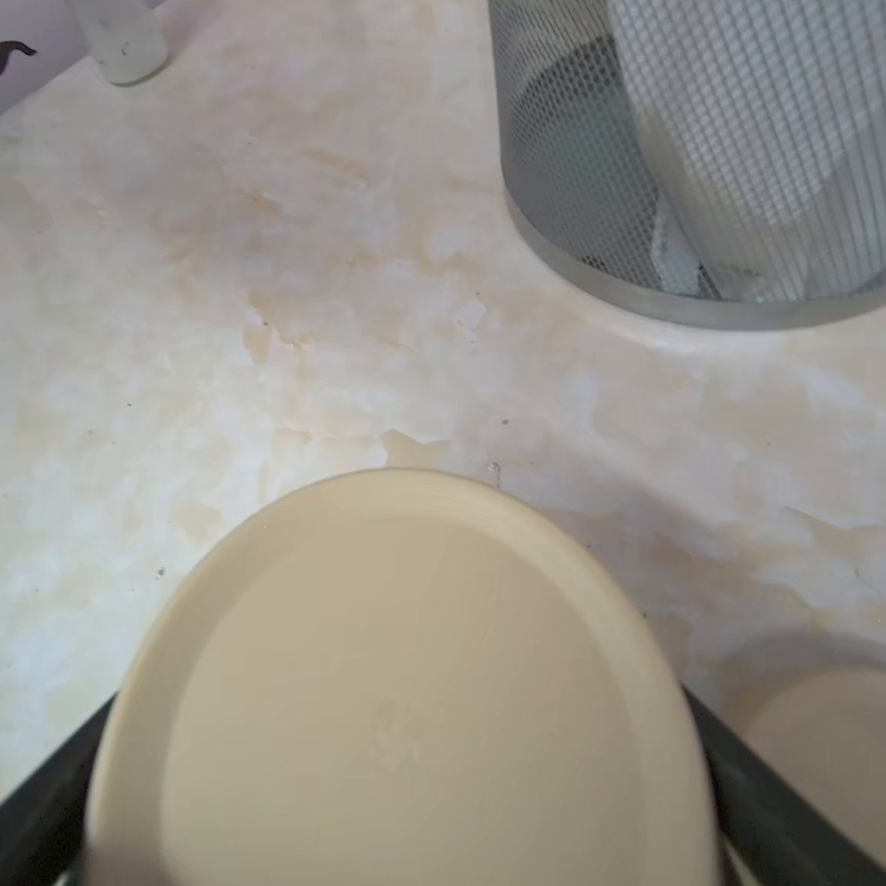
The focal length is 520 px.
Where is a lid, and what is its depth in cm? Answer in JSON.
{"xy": [400, 703], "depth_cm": 7.1}
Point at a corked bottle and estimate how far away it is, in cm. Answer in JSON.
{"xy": [127, 45], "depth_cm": 44.8}
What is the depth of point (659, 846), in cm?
6.1
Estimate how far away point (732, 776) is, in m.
0.067
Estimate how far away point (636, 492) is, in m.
0.200
